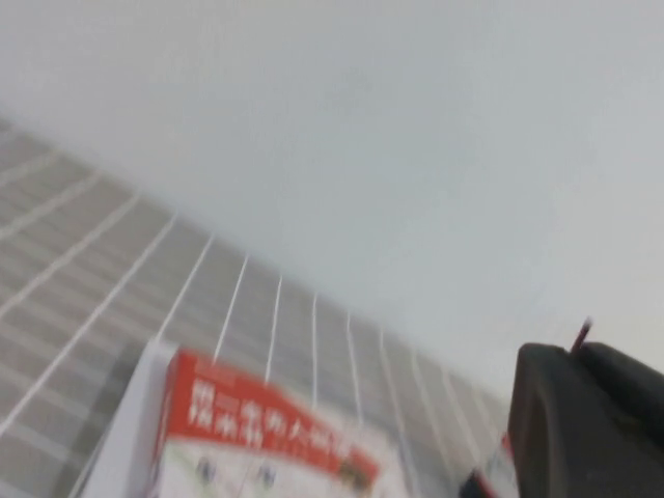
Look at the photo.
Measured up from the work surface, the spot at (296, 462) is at 3.7 centimeters.
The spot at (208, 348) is 0.0 centimeters above the work surface.
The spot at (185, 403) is 3.6 centimeters above the work surface.
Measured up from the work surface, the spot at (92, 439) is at 0.0 centimeters.
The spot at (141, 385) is 1.7 centimeters above the work surface.
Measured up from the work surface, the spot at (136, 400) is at 1.7 centimeters.
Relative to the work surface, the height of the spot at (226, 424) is 3.6 centimeters.
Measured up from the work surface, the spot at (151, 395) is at 1.8 centimeters.
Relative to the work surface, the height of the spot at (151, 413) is 1.9 centimeters.
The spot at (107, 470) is 1.7 centimeters above the work surface.
